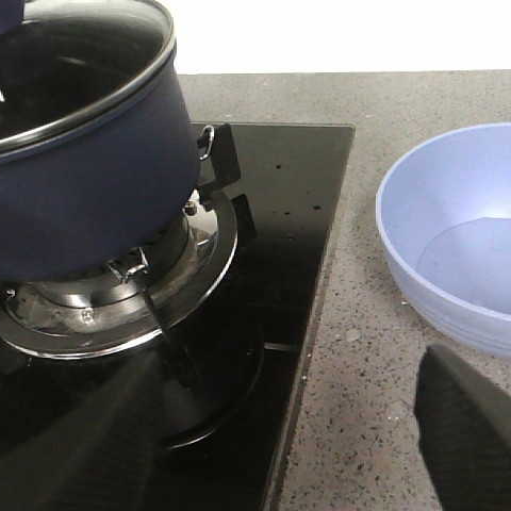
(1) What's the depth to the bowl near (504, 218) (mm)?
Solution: 332 millimetres.
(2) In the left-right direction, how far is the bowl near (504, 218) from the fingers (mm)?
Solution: 136 millimetres right.
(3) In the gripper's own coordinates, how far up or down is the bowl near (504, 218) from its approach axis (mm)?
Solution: 30 millimetres down.
